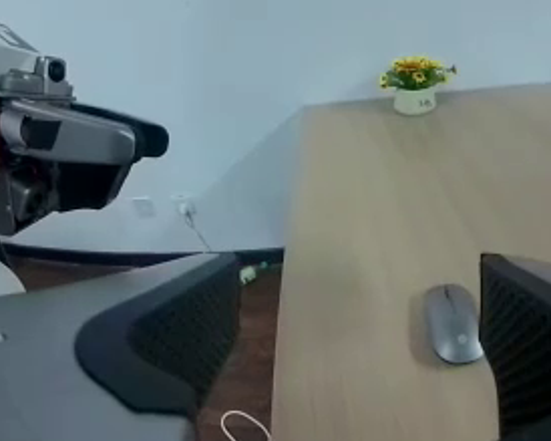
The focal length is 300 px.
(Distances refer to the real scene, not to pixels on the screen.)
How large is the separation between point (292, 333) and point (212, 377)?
33.4cm

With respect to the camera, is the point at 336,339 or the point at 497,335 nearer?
the point at 497,335

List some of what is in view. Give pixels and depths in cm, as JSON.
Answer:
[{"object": "grey computer mouse", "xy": [451, 325], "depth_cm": 33.1}]

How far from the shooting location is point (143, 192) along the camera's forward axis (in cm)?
134.9

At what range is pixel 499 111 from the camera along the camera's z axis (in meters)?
0.698

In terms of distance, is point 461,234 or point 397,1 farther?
point 397,1

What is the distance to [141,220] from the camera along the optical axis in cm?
146.6

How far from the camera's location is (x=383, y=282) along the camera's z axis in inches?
16.80

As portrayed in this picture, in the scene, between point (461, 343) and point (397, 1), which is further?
point (397, 1)

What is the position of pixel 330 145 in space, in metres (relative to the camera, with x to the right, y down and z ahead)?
(0.136, -0.184, 0.748)

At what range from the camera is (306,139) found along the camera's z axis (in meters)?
0.793

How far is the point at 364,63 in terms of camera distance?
0.856 metres

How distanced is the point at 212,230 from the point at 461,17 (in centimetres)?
132.3

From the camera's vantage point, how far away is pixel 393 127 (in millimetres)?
754

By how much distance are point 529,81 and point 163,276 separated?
127.9 centimetres

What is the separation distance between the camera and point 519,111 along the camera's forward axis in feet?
2.200

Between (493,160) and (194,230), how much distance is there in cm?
124.3

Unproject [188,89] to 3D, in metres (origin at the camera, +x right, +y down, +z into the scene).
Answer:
(-0.323, -0.430, 1.013)
